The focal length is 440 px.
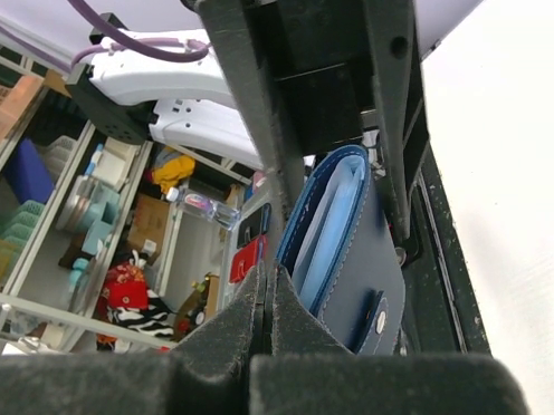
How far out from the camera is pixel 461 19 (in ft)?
2.136

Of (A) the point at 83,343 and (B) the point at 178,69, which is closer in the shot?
(B) the point at 178,69

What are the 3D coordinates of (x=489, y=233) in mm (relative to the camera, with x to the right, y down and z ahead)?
(221, 27, 447)

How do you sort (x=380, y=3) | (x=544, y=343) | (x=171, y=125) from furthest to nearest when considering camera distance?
(x=171, y=125)
(x=544, y=343)
(x=380, y=3)

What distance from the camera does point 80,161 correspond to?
2.430 meters

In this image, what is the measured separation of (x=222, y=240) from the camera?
2.964m

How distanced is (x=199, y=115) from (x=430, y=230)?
12.18 inches

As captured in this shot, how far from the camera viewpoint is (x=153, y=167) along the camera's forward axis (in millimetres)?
2721

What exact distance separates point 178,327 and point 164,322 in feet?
0.405

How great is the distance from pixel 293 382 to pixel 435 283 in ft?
1.611

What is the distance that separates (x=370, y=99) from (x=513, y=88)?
0.395 m

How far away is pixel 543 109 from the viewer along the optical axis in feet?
1.476

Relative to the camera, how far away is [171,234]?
2471mm

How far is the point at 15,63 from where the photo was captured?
2337mm

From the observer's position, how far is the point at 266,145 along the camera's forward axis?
7.35 inches

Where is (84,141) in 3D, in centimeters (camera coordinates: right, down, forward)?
(-108.5, -37.4, 249.3)

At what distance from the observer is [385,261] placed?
0.635 ft

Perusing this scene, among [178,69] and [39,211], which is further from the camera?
[39,211]

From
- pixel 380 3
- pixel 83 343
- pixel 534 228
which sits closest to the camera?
pixel 380 3

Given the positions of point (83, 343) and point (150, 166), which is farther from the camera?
point (150, 166)

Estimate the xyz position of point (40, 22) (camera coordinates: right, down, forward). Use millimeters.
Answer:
(-379, -296, 710)

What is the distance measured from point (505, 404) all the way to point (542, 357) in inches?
15.60

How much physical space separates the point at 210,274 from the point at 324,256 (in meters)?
2.273
